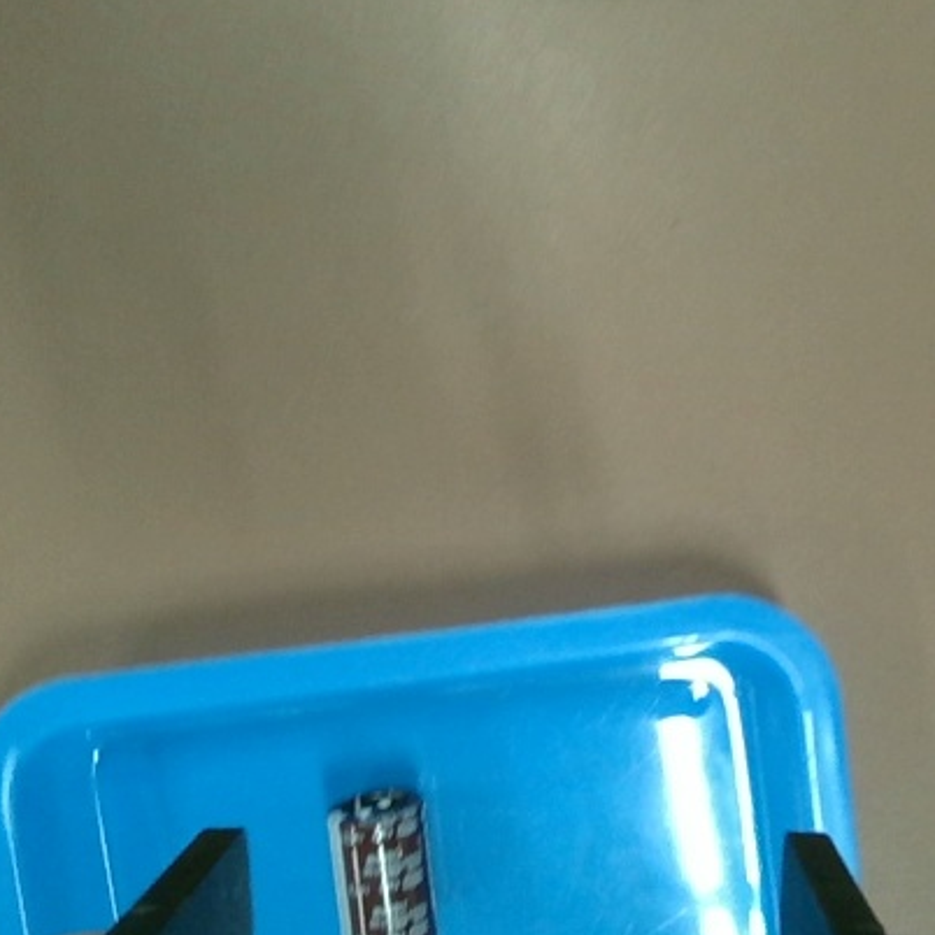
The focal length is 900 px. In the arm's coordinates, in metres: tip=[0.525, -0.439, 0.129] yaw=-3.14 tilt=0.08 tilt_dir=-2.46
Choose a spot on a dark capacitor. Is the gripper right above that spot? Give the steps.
Dark capacitor: at (384, 878)
Going straight down, the gripper lands at: (518, 713)
Gap right in the image ≈ -0.041 m
Gap up in the image ≈ -0.043 m
Image right, in the arm's axes = (cos(yaw), sin(yaw)) = (cos(-3.14), sin(-3.14)) = (-1.000, -0.002)
Image up, in the arm's axes = (-sin(yaw), cos(yaw)) = (0.002, -1.000)
Move = gap right × image right + gap up × image up = -0.041 × (-1.000, -0.002) + (-0.043) × (0.002, -1.000) = (0.041, 0.043) m
Goal = tip + move = (0.525, -0.439) + (0.041, 0.043) = (0.566, -0.396) m
Distance to move = √(0.041² + 0.043²) = 0.059 m
Lined up (within 0.02 m)? 0.059 ≥ 0.02, so no
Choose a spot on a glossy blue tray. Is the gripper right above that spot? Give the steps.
Glossy blue tray: at (750, 673)
Going straight down, the gripper lands at: (518, 713)
Gap right in the image ≈ 0.075 m
Gap up in the image ≈ 0.013 m
Image right, in the arm's axes = (cos(yaw), sin(yaw)) = (cos(-3.14), sin(-3.14)) = (-1.000, -0.002)
Image up, in the arm's axes = (-sin(yaw), cos(yaw)) = (0.002, -1.000)
Move = gap right × image right + gap up × image up = 0.075 × (-1.000, -0.002) + 0.013 × (0.002, -1.000) = (-0.075, -0.013) m
Goal = tip + move = (0.525, -0.439) + (-0.075, -0.013) = (0.450, -0.452) m
Distance to move = √((-0.075)² + (-0.013)²) = 0.076 m
Lined up (within 0.02 m)? 0.076 ≥ 0.02, so no
